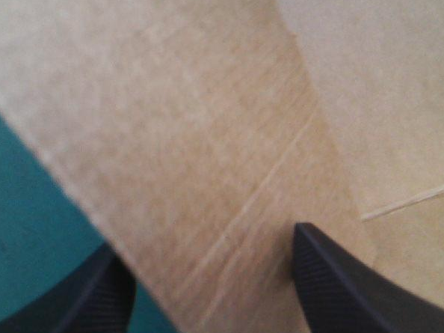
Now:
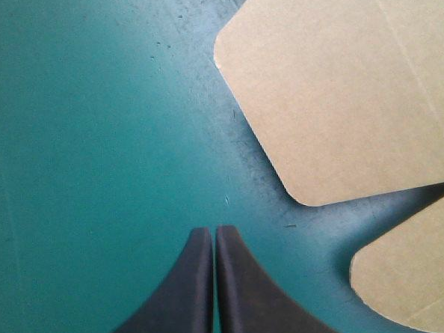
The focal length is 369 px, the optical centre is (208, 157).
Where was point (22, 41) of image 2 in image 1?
out of view
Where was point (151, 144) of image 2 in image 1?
out of view
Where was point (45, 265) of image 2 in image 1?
out of view
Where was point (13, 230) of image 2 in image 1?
out of view
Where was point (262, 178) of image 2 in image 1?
out of view
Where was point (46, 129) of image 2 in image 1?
out of view
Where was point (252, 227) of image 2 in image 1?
out of view
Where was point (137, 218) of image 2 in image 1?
out of view
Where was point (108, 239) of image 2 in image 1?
out of view
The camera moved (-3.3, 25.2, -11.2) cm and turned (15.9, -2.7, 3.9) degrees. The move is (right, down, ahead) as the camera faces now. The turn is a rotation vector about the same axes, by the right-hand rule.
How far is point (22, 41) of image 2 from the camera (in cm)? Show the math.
Same point in image 1: out of view, so can't triangulate
Depth ≈ 35.5 cm
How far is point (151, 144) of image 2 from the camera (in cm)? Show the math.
Same point in image 1: out of view, so can't triangulate
Depth ≈ 31.2 cm
